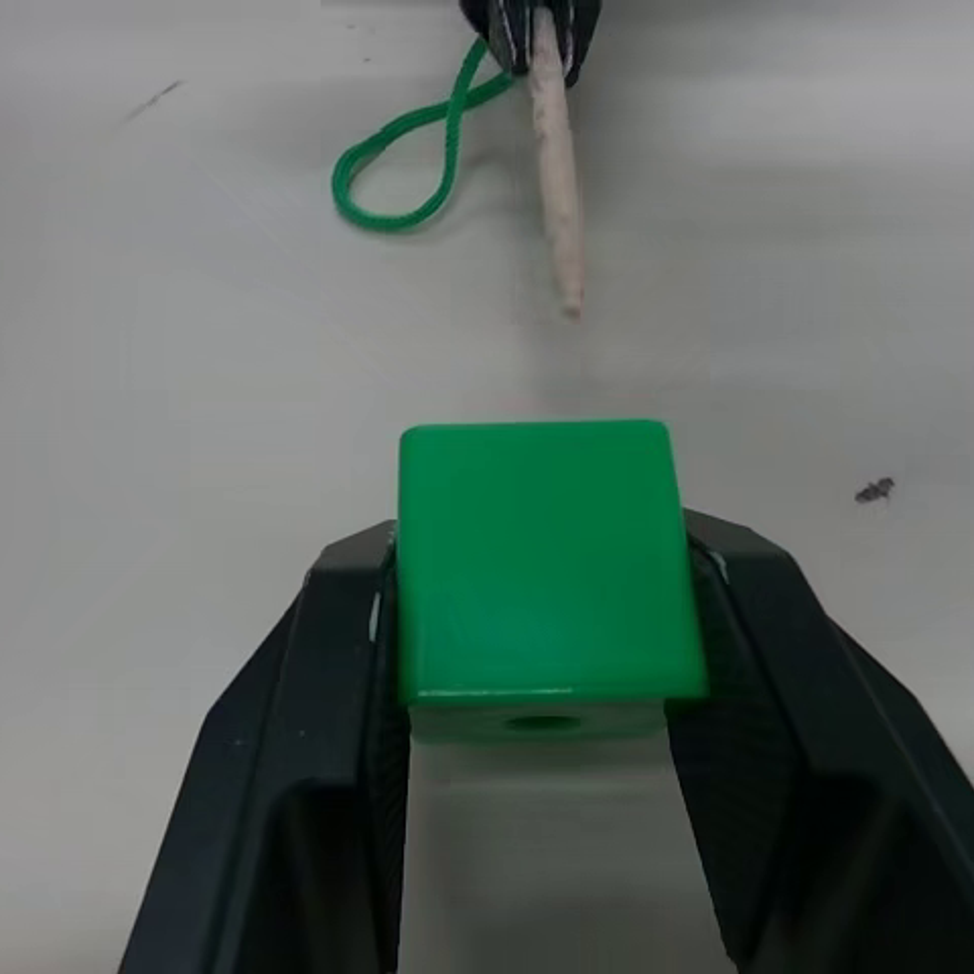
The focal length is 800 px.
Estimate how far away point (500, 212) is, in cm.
14.2
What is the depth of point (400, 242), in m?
0.141
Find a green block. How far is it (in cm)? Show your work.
Pixel: (546, 581)
Endpoints: (399, 586), (691, 576)
Size in the image = sqrt((691 - 399)^2 + (586 - 576)^2) = 292 px
True size ≈ 2.8 cm
Distance = focal length * true size / size in the image = 800 * 2.8 / 292 = 7.7 cm
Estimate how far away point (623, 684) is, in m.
0.072
